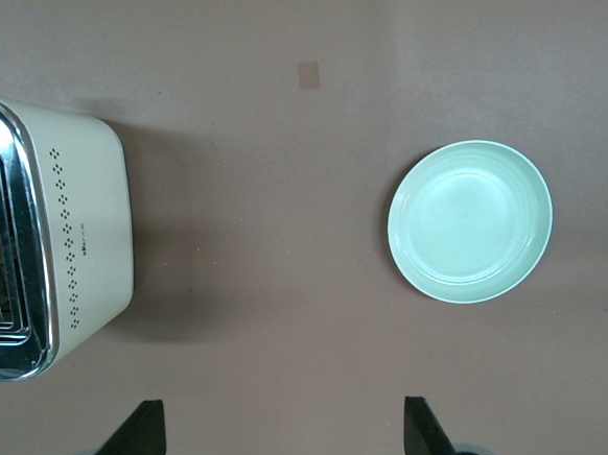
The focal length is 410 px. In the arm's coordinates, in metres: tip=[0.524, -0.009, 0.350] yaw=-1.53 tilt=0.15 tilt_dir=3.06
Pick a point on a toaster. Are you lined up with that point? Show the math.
Toaster: pixel (52, 206)
Spot straight below the gripper: (309, 238)
Error right in the picture ≈ -0.213 m
Error up in the picture ≈ 0.066 m
Picture right, in the arm's axes = (cos(yaw), sin(yaw)) = (cos(-1.53), sin(-1.53)) = (0.041, -0.999)
Picture up, in the arm's axes = (-sin(yaw), cos(yaw)) = (0.999, 0.041)
Move = error right × picture right + error up × picture up = -0.213 × (0.041, -0.999) + 0.066 × (0.999, 0.041) = (0.057, 0.215) m
New position = tip + move = (0.524, -0.009) + (0.057, 0.215) = (0.581, 0.206) m
Length of the move = √(0.057² + 0.215²) = 0.222 m
Lined up (within 0.02 m)? 0.222 ≥ 0.02, so no
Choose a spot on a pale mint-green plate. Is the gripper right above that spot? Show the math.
Pale mint-green plate: pixel (470, 218)
Spot straight below the gripper: (309, 238)
Error right in the picture ≈ 0.201 m
Error up in the picture ≈ 0.022 m
Picture right, in the arm's axes = (cos(yaw), sin(yaw)) = (cos(-1.53), sin(-1.53)) = (0.041, -0.999)
Picture up, in the arm's axes = (-sin(yaw), cos(yaw)) = (0.999, 0.041)
Move = error right × picture right + error up × picture up = 0.201 × (0.041, -0.999) + 0.022 × (0.999, 0.041) = (0.030, -0.200) m
New position = tip + move = (0.524, -0.009) + (0.030, -0.200) = (0.554, -0.209) m
Length of the move = √(0.030² + (-0.200)²) = 0.202 m
Lined up (within 0.02 m)? 0.202 ≥ 0.02, so no
